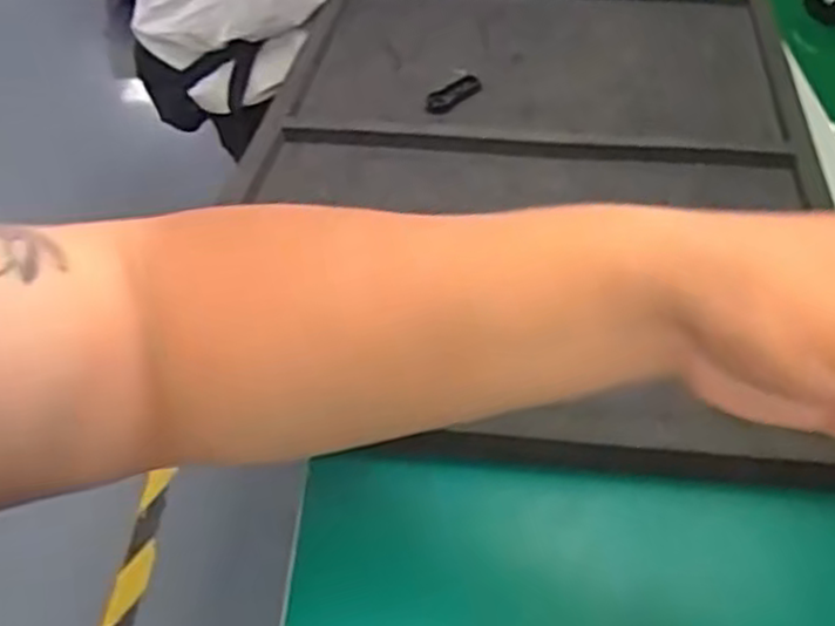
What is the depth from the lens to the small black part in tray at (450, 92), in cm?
71.9
